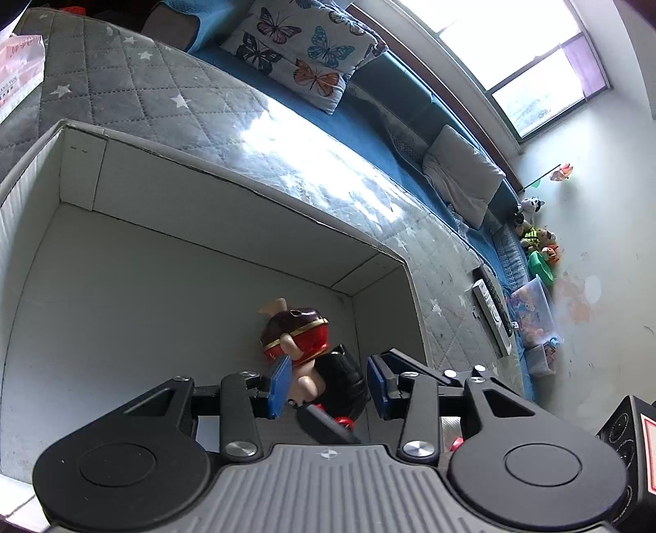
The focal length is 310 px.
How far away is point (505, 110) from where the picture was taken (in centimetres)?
209.8

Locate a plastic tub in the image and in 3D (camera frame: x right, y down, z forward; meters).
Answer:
[533,307], at (1.254, 0.121, 1.586)

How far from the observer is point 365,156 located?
4.038 feet

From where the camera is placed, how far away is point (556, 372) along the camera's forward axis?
5.070 ft

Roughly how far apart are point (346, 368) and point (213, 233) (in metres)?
0.124

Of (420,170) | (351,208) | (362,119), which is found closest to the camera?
(351,208)

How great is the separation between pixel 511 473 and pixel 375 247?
20.1 centimetres

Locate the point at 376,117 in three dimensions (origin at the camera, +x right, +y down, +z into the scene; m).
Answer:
(0.254, -0.944, 1.480)

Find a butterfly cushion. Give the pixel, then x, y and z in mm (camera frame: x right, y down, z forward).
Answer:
(303, 49), at (-118, -1029, 1012)

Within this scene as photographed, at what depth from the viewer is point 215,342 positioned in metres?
0.185

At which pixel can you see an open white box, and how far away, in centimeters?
[164,213], 16.9 centimeters

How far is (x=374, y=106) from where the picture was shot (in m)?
1.446

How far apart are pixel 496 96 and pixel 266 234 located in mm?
2879

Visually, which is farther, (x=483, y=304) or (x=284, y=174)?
(x=483, y=304)

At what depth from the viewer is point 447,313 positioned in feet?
1.351

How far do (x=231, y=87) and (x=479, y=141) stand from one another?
88.88 inches

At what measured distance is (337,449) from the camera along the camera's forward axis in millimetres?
61

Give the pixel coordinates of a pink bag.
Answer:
(20, 69)

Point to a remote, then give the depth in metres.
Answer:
(492,311), 0.512 metres

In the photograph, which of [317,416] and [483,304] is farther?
[483,304]

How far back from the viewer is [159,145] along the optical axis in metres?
0.135

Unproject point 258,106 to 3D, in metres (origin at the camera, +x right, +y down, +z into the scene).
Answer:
(-0.092, -0.231, 0.330)
